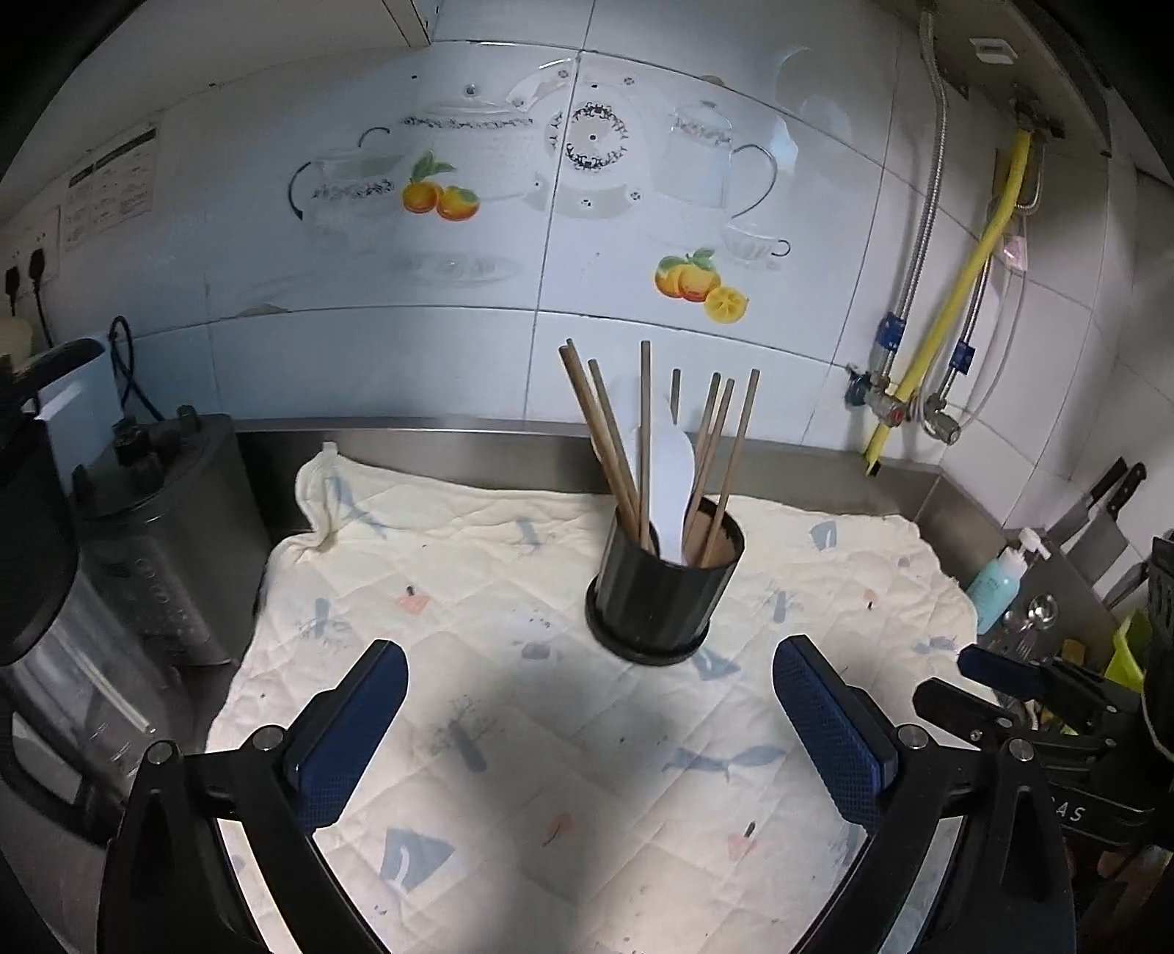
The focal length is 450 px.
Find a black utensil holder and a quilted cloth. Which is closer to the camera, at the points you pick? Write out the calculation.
Black utensil holder: pixel (650, 607), depth: about 32.3 cm
Quilted cloth: pixel (552, 796), depth: about 25.3 cm
Depths: 25.3 < 32.3
Closer to the camera: quilted cloth
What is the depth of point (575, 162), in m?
0.288
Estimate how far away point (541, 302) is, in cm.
36.1
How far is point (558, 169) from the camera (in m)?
0.290
